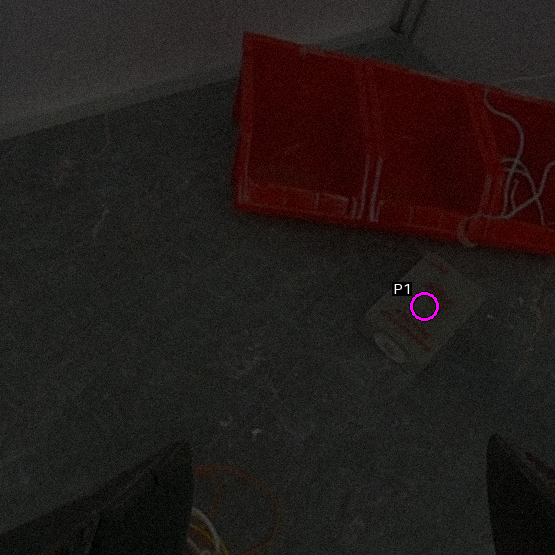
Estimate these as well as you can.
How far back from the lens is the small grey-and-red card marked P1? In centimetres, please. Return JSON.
{"answer_cm": 57.3}
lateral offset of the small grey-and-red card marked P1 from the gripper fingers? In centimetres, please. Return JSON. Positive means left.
{"left_cm": -7.3}
